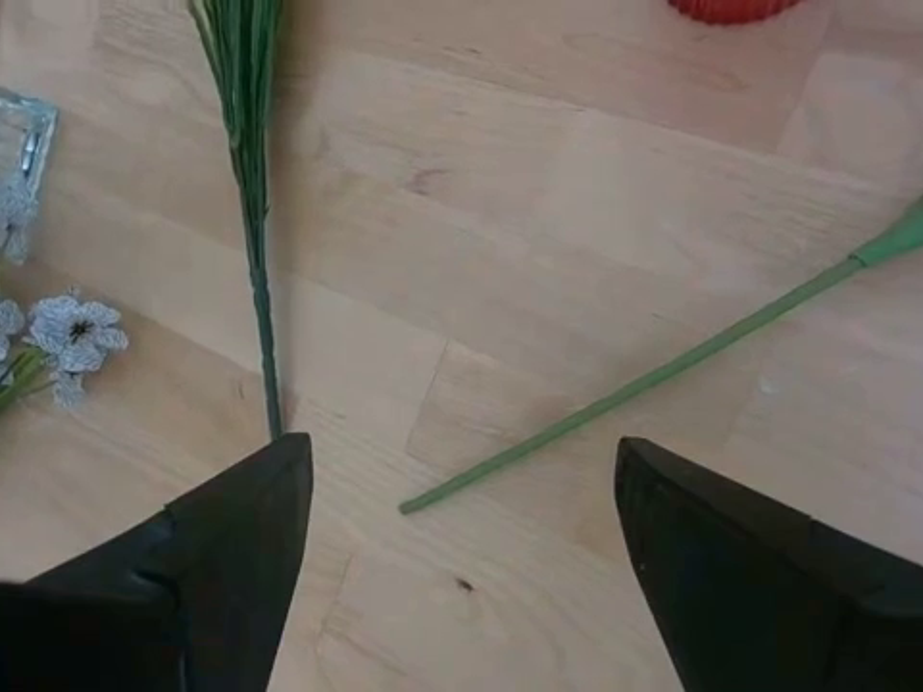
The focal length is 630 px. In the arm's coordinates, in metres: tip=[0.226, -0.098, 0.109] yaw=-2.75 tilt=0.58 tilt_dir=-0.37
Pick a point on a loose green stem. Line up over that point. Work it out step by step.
Loose green stem: at (637, 385)
Spot straight below the gripper: (587, 412)
Error right in the picture ≈ 0.017 m
Error up in the picture ≈ 0.009 m
Picture right, in the arm's axes = (cos(yaw), sin(yaw)) = (cos(-2.75), sin(-2.75)) = (-0.924, -0.382)
Picture up, in the arm's axes = (-sin(yaw), cos(yaw)) = (0.382, -0.924)
Move = error right × picture right + error up × picture up = 0.017 × (-0.924, -0.382) + 0.009 × (0.382, -0.924) = (-0.012, -0.015) m
Goal = tip + move = (0.226, -0.098) + (-0.012, -0.015) = (0.214, -0.113) m
Distance to move = √((-0.012)² + (-0.015)²) = 0.019 m
Already lined up (within 0.02 m)? 0.019 < 0.02, so yes
